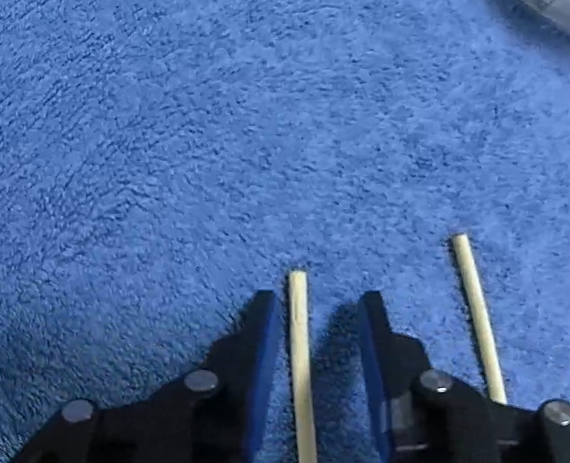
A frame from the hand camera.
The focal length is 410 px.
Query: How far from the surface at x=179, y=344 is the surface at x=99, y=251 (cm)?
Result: 3.7 centimetres.
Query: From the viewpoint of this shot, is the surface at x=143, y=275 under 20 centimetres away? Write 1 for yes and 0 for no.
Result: 1
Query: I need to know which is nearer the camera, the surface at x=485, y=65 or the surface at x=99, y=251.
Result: The surface at x=99, y=251.
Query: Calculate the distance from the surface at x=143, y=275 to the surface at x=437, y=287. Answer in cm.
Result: 10.0 centimetres.
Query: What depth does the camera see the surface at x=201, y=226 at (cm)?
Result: 12.7 centimetres.
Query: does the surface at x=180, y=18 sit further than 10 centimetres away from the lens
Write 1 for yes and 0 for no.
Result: 1
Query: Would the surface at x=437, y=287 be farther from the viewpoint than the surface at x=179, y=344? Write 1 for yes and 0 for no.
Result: 1
